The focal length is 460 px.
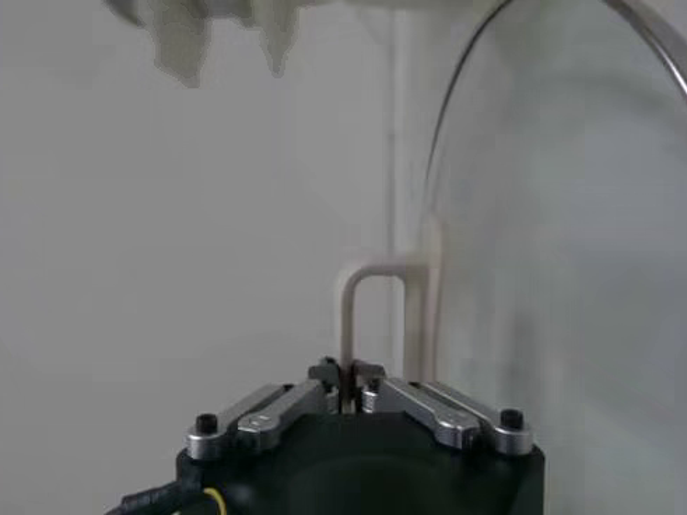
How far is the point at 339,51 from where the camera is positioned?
0.57 metres

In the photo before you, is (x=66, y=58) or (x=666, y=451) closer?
(x=666, y=451)

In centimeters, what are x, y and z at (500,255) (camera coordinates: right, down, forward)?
(8.9, -0.1, 26.8)

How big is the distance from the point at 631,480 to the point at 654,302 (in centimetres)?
6.5

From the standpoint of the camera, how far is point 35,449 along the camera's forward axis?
0.62 m

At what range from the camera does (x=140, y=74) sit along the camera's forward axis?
1.808 ft

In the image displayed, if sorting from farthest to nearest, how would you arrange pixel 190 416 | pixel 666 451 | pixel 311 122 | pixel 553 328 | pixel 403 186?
pixel 190 416 → pixel 311 122 → pixel 403 186 → pixel 553 328 → pixel 666 451

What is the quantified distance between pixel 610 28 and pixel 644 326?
10.5 centimetres

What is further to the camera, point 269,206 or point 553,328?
point 269,206

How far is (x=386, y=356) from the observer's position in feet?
2.10

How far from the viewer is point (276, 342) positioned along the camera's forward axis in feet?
2.04

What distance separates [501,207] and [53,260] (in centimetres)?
56.5

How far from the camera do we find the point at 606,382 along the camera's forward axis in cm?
17.5

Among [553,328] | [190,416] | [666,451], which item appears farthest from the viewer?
[190,416]

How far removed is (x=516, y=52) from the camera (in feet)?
0.79

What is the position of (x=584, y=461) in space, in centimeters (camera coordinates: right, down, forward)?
(9.9, 8.4, 19.2)

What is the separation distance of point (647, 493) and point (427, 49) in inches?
14.51

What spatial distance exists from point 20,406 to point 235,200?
0.42 metres

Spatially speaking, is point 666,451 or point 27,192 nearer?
point 666,451

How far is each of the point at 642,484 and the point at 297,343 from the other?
49.8cm

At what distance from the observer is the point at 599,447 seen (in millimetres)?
181

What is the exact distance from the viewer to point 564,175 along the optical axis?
19.9 cm

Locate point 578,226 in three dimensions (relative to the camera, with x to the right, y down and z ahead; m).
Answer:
(0.094, -0.013, 0.190)
